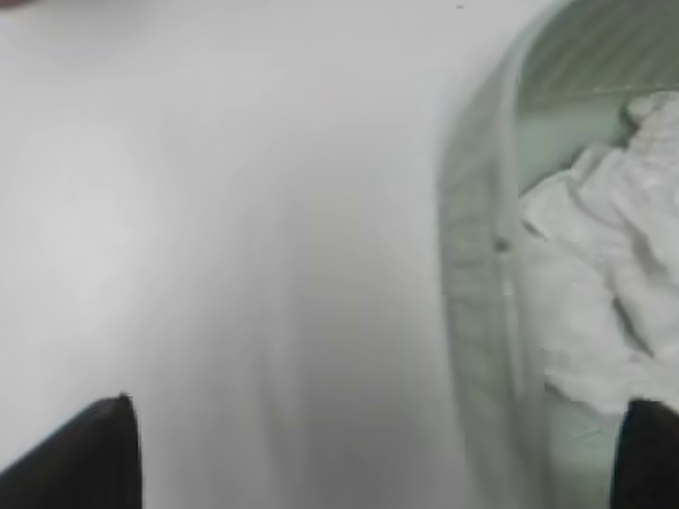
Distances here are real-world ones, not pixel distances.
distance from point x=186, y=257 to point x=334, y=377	5.8 centimeters
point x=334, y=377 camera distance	25.3 centimeters
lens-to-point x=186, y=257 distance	24.7 centimeters
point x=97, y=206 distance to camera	24.4 centimeters
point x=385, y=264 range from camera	25.5 centimeters
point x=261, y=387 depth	24.9 centimeters
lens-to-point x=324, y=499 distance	25.2 centimeters
